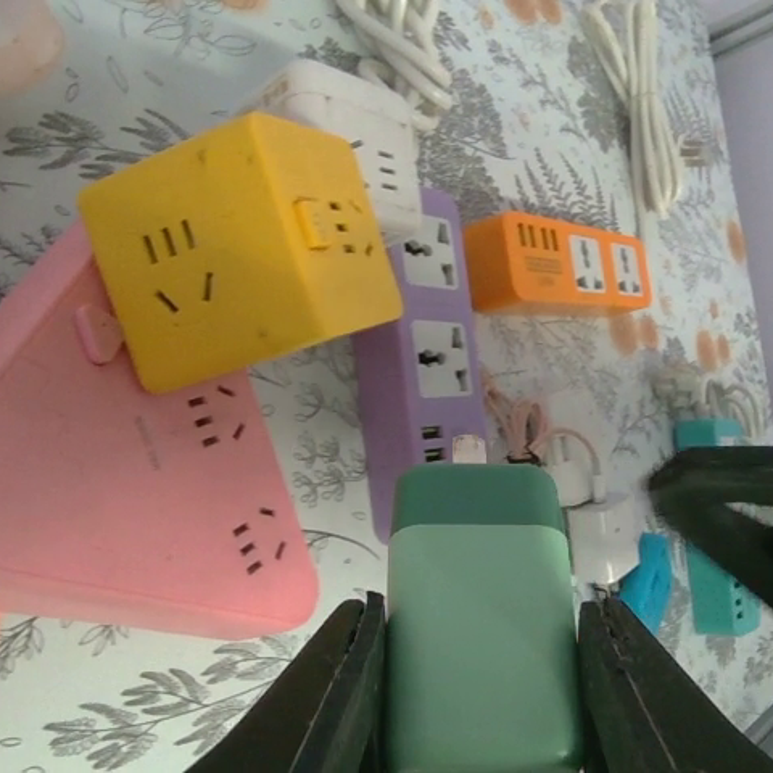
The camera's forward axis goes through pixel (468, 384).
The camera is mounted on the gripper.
Prompt: Suppose the camera sits at the origin with axes x right, y down, z forward. Where, in cm, is the yellow cube socket?
Response: [-5.9, -3.6, 17.4]

Prompt: Give three numbers, x, y, z, in cm: the position of the plug relative to the camera, with axes x right, y down, z forward.
Response: [0.2, 2.3, 10.0]

